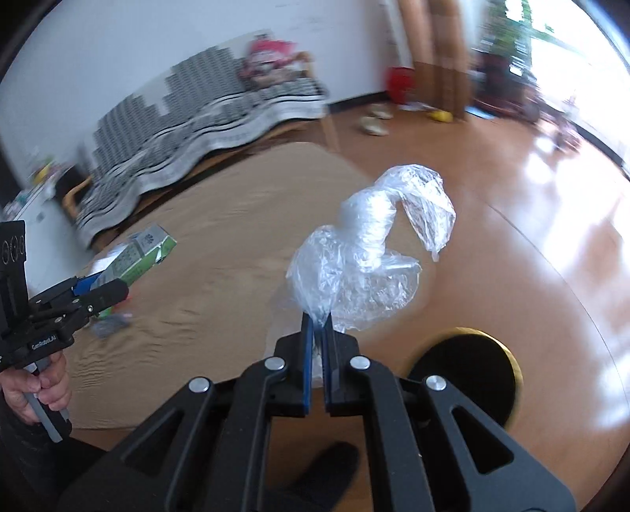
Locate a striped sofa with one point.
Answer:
(189, 118)

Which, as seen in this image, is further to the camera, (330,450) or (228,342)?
(330,450)

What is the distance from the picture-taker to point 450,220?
0.444 ft

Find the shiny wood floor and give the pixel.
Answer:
(551, 205)

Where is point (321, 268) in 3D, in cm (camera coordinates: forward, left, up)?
(11.6, -0.2, -0.5)

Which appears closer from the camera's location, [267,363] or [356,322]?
[267,363]

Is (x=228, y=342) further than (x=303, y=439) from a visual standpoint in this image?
No

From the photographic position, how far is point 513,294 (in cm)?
59.6

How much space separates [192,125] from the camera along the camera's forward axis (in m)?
1.011

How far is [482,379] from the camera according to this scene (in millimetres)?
362

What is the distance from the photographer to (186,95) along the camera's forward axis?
3.781 feet

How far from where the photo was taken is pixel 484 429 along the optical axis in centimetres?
4.2

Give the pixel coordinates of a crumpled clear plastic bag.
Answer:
[370,256]

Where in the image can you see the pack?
(138, 256)

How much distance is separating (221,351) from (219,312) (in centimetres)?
5.6

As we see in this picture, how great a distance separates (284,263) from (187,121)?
1.530 metres

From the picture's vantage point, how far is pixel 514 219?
2.504ft

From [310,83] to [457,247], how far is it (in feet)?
3.369

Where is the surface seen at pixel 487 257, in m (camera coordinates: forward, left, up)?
(0.706, -0.609, 0.002)

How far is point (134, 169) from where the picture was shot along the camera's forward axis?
94.1 centimetres

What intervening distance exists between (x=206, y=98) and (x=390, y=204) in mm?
1671
